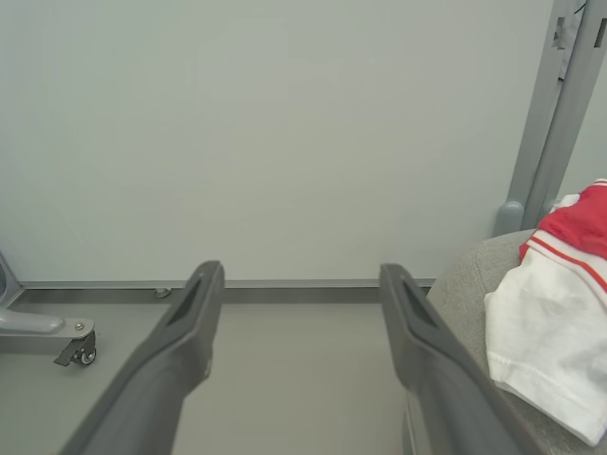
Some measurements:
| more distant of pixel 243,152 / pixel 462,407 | pixel 243,152 |
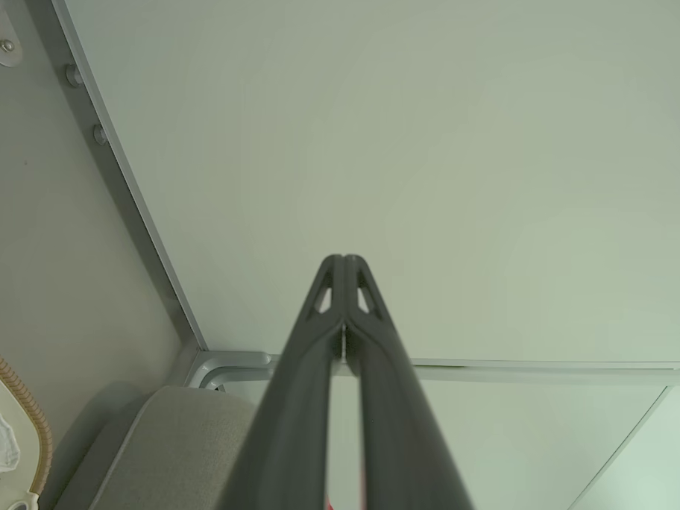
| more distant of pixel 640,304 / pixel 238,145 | pixel 640,304 |
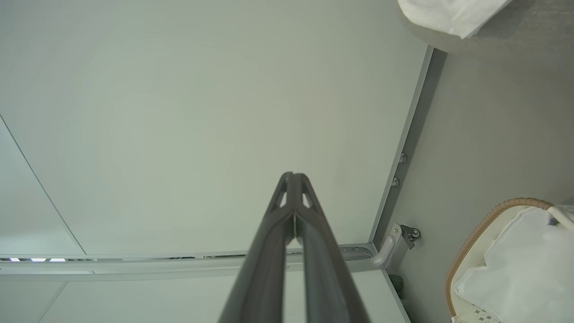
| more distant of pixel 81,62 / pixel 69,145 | pixel 69,145 |
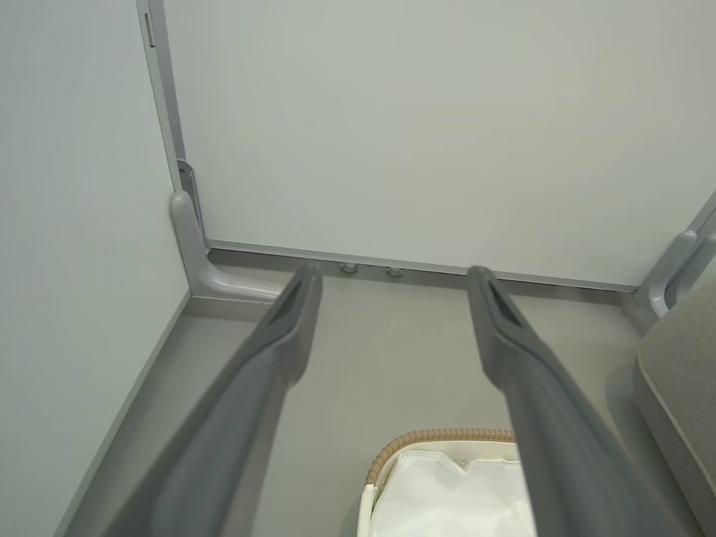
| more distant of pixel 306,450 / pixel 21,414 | pixel 306,450 |
